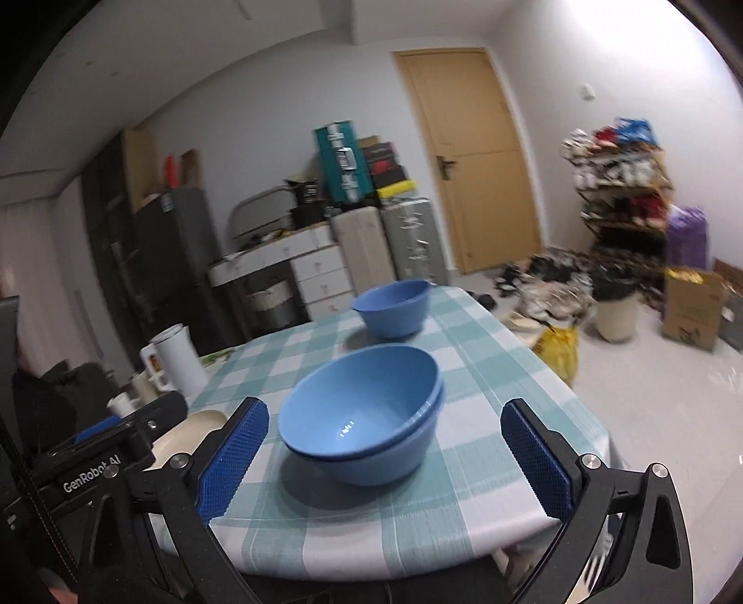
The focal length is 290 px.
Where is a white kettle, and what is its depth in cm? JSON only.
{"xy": [179, 360], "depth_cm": 71.9}
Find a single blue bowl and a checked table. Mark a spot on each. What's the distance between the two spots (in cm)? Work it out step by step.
Single blue bowl: pixel (394, 307), depth ≈ 49.3 cm
Checked table: pixel (488, 372), depth ≈ 38.3 cm
Offset across the image ≈ 16.3 cm
Depth offset = 49.3 − 38.3 = 11.0 cm
Distance = √(offset across the image² + depth offset²) = √(16.3² + 11.0²) = 19.7 cm
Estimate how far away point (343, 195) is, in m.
1.662
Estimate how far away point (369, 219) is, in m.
1.678
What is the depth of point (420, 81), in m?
1.710
